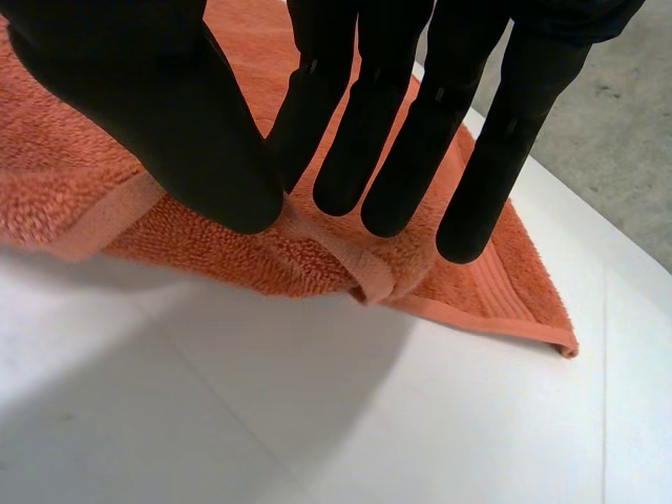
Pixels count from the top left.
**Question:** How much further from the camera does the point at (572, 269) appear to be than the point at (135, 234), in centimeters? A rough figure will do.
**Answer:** 20 centimetres

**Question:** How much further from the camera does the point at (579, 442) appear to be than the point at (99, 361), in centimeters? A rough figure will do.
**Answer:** 8 centimetres

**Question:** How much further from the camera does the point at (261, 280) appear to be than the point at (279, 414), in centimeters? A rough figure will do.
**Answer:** 2 centimetres

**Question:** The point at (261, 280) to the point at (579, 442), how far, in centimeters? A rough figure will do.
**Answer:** 17 centimetres

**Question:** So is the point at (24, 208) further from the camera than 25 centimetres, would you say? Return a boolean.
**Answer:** False

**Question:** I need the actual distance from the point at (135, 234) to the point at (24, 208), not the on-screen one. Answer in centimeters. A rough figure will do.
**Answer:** 3 centimetres

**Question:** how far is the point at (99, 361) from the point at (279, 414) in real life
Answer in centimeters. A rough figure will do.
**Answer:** 5 centimetres

